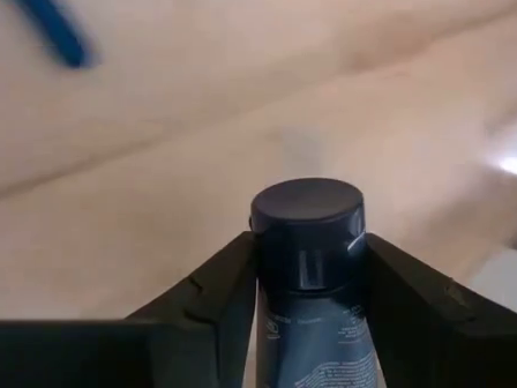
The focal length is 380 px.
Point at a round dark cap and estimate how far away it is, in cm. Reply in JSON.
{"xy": [307, 219], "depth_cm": 8.3}
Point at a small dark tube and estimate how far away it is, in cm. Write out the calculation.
Pixel: (314, 342)
Edges: (259, 286), (362, 282)
Apparent size = sqrt((362 - 259)^2 + (286 - 282)^2) = 103 px
True size: about 2.6 cm
Distance = focal length * true size / apparent size = 380 * 2.6 / 103 = 9.6 cm
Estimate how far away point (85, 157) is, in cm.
12.2
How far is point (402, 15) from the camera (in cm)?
20.2
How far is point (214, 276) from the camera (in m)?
0.075
